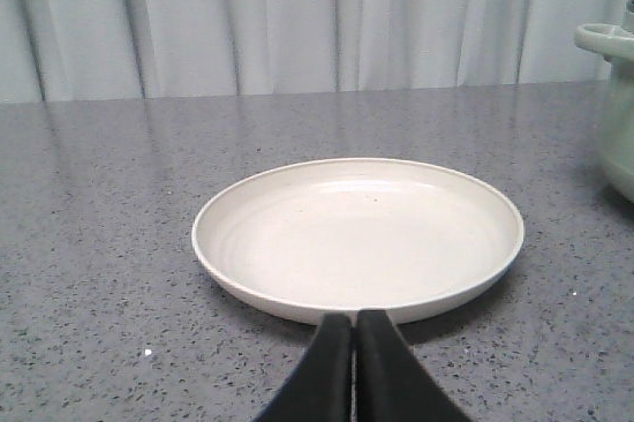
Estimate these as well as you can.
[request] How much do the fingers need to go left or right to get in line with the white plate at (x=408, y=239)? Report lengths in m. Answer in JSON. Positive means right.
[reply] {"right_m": 0.041}
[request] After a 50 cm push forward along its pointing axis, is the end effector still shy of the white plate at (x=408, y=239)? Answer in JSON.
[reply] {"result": false}
